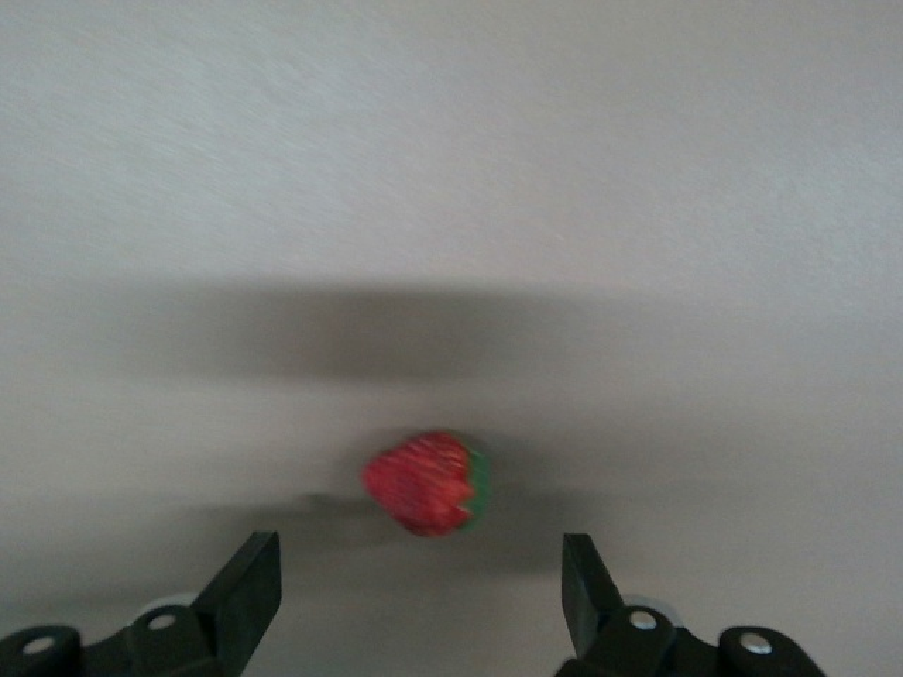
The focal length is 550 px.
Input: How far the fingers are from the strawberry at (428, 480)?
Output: 2.1 cm.
